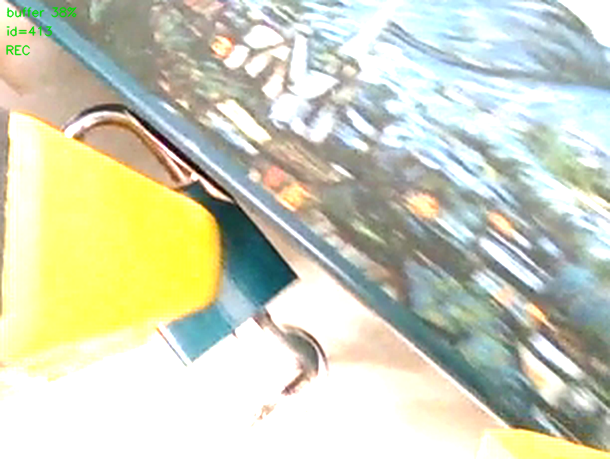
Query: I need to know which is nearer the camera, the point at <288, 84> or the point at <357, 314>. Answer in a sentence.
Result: It looks like the point at <288, 84> is nearer.
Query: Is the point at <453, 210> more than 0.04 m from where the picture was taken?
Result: yes
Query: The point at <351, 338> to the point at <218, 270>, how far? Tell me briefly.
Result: Roughly 0.057 m.
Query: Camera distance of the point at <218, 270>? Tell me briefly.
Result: About 0.130 m from the camera.
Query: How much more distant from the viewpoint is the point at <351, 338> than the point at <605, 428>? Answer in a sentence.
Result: It's 0.079 m farther away.
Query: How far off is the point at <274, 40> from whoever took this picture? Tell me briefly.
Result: Maybe 0.110 m.
